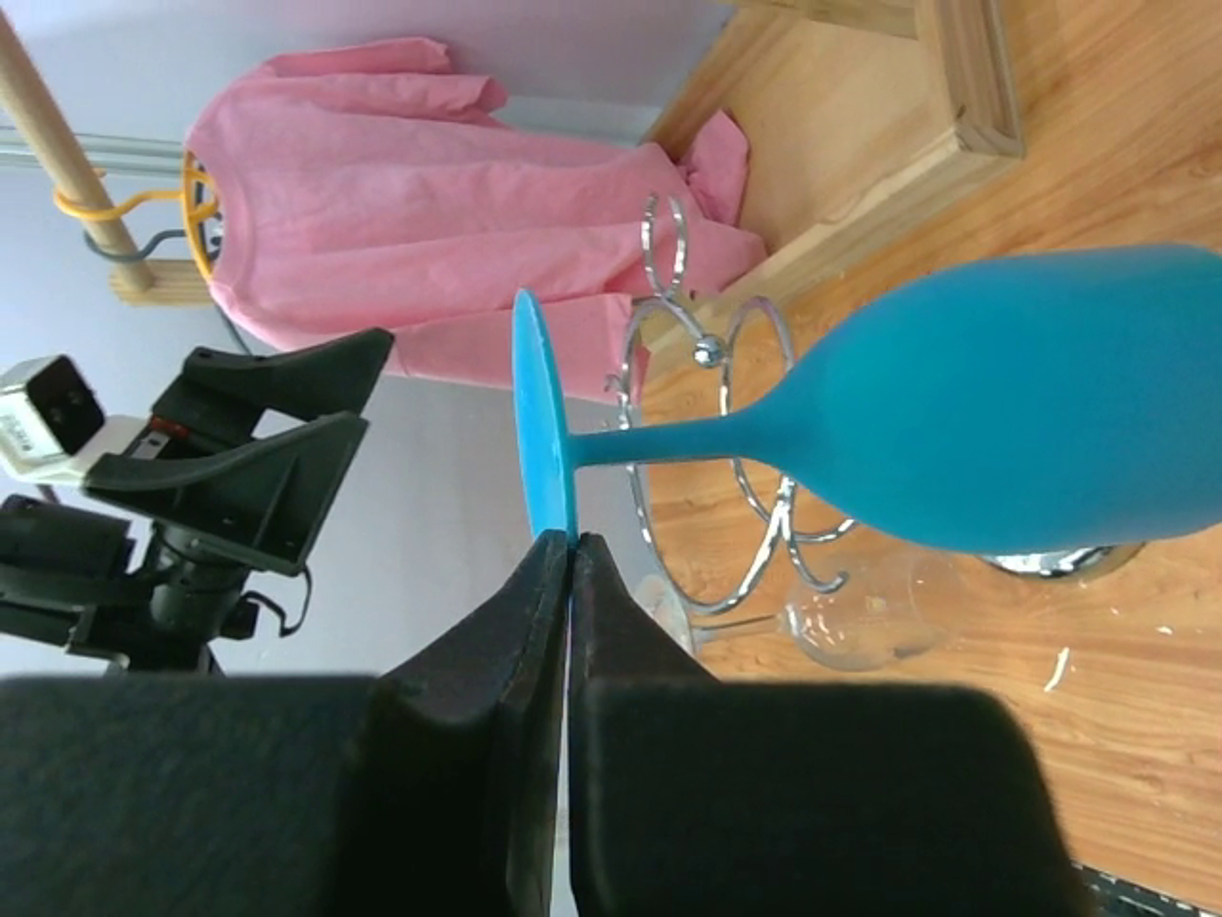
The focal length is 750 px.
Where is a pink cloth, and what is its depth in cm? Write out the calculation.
Location: (384, 205)
Opposite edges: (202, 163), (741, 272)
Size in the image = √((741 − 202)² + (272 − 163)²) = 550 px
Real size ≈ 46.3 cm
Depth = focal length × real size ÷ size in the image = 750 × 46.3 ÷ 550 = 63.1 cm
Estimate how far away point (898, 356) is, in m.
0.158
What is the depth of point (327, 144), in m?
0.667
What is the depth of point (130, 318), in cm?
84.9
